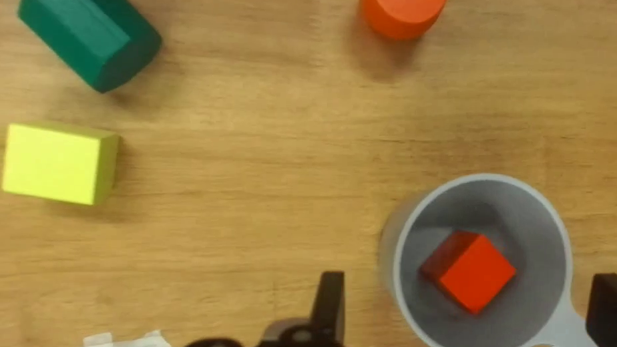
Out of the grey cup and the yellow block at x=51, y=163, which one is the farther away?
grey cup
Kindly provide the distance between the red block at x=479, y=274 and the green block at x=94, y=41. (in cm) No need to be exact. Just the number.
20
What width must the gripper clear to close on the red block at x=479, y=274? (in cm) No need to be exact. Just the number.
4
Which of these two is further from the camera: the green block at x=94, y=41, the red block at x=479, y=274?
red block
